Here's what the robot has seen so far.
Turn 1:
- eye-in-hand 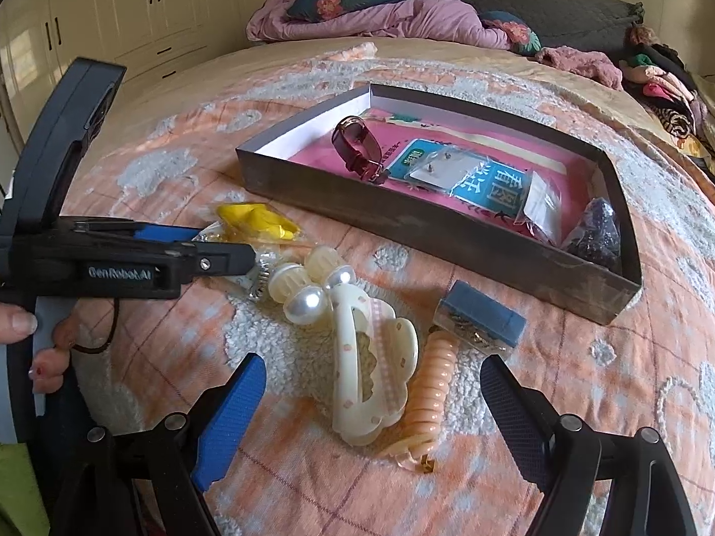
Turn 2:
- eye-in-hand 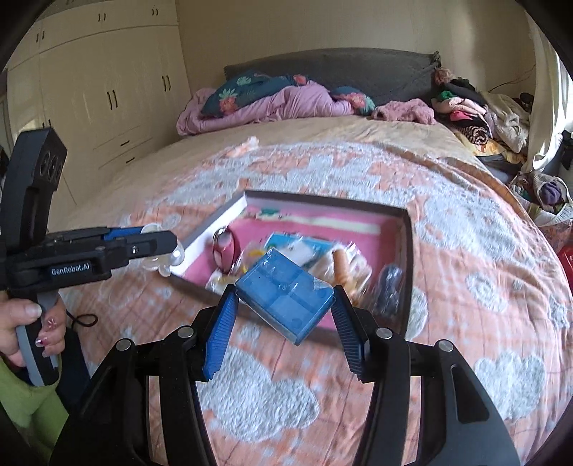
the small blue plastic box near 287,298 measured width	4.1 centimeters
